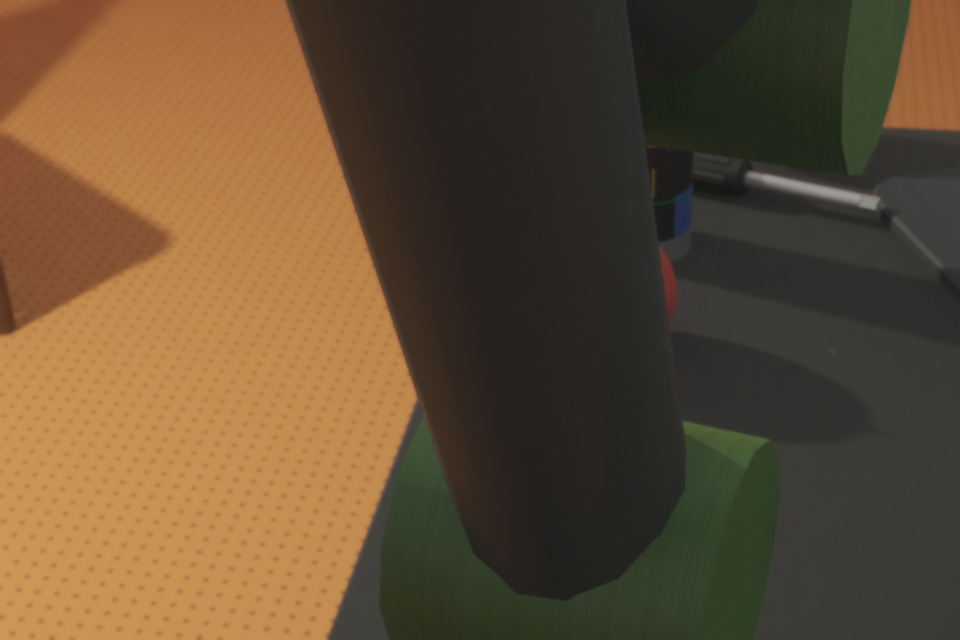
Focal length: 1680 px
Which is the closer of the two, point (169, 503) or the screwdriver at pixel (744, 178)?
=> the screwdriver at pixel (744, 178)
Point (374, 528) from point (567, 601), distance, in centimeters?
=> approximately 24 centimeters
camera distance: point (567, 601) less than point (399, 305)? Reply YES or NO.
=> NO
Checking: how far is point (891, 120) from my camera right now, in centimeters?
=> approximately 278 centimeters
So is point (374, 528) further from the camera than 100 centimeters, would you say? Reply YES or NO.
=> NO
